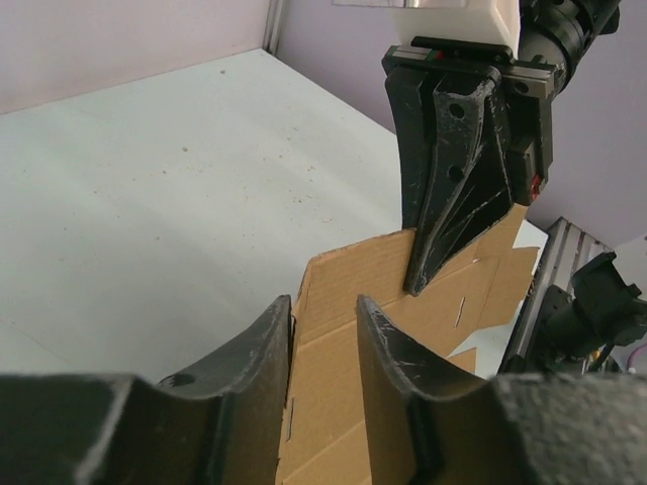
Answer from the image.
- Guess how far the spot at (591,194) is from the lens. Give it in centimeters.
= 70.8
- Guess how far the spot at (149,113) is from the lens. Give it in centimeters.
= 60.4
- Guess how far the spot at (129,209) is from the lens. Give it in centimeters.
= 47.6
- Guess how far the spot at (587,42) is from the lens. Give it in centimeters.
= 20.7
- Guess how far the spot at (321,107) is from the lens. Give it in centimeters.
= 76.2
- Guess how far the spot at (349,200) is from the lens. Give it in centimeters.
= 60.6
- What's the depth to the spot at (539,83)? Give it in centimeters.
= 16.3
